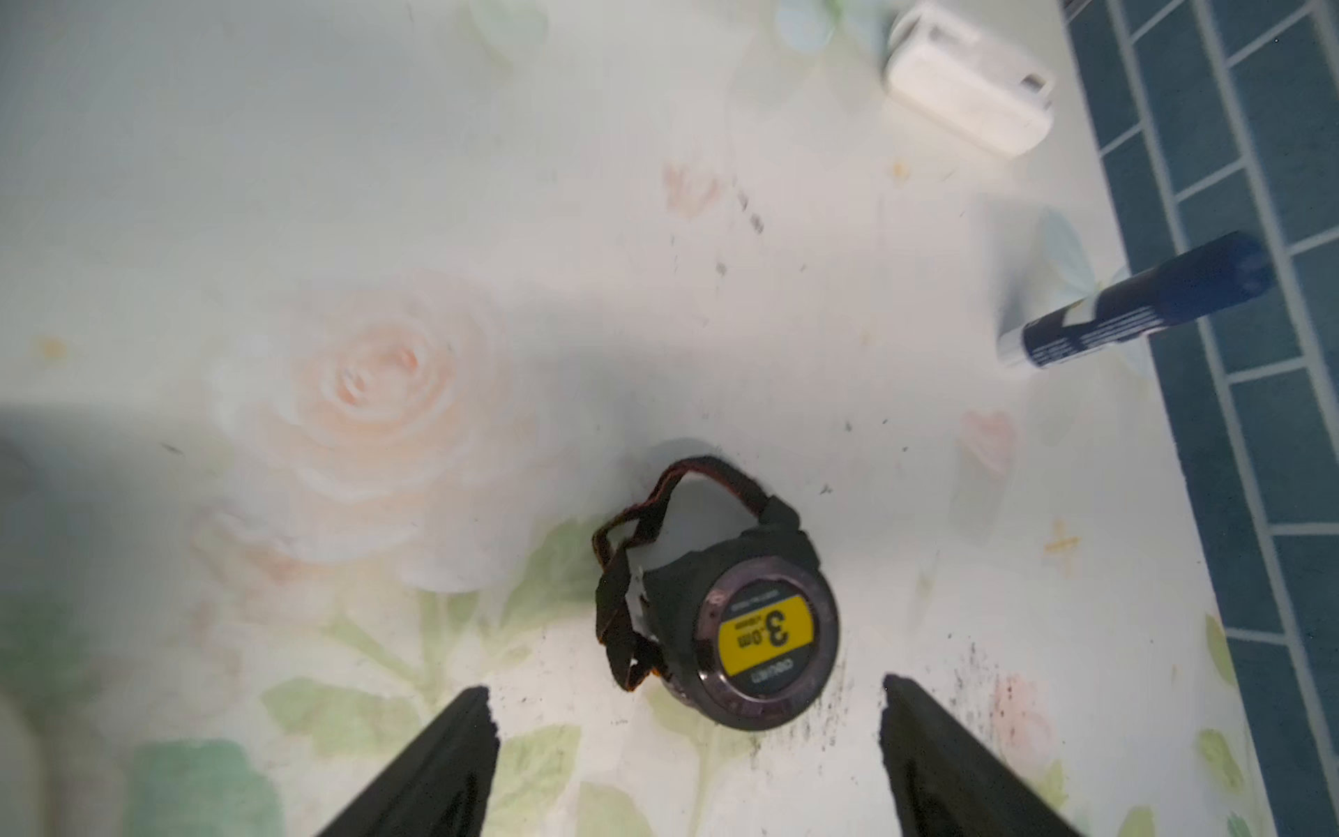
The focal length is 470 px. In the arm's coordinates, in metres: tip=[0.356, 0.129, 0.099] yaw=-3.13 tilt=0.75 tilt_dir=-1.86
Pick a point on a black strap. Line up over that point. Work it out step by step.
Black strap: at (634, 652)
Where the gripper would land: (629, 648)
Offset right in the picture ~ 0.003 m
Offset up in the picture ~ -0.003 m
Picture right, in the arm's axes = (cos(yaw), sin(yaw)) = (cos(-3.13), sin(-3.13)) = (-1.000, -0.012)
Picture up, in the arm's axes = (-sin(yaw), cos(yaw)) = (0.012, -1.000)
Move = offset right * picture right + offset up * picture up = 0.003 * (-1.000, -0.012) + (-0.003) * (0.012, -1.000) = (-0.003, 0.003) m
Target = tip + move = (0.356, 0.129) + (-0.003, 0.003) = (0.353, 0.132) m
Distance to move = sqrt((-0.003)**2 + 0.003**2) = 0.004 m
Lined up to begin with (within 0.02 m)? 0.004 < 0.02, so yes
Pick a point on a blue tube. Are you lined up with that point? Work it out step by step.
Blue tube: at (1215, 277)
Where the gripper would land: (629, 648)
Offset right in the picture ~ 0.218 m
Offset up in the picture ~ 0.128 m
Picture right, in the arm's axes = (cos(yaw), sin(yaw)) = (cos(-3.13), sin(-3.13)) = (-1.000, -0.012)
Picture up, in the arm's axes = (-sin(yaw), cos(yaw)) = (0.012, -1.000)
Move = offset right * picture right + offset up * picture up = 0.218 * (-1.000, -0.012) + 0.128 * (0.012, -1.000) = (-0.216, -0.131) m
Target = tip + move = (0.356, 0.129) + (-0.216, -0.131) = (0.140, -0.002) m
Distance to move = sqrt((-0.216)**2 + (-0.131)**2) = 0.253 m
Lined up (within 0.02 m)? 0.253 >= 0.02, so no
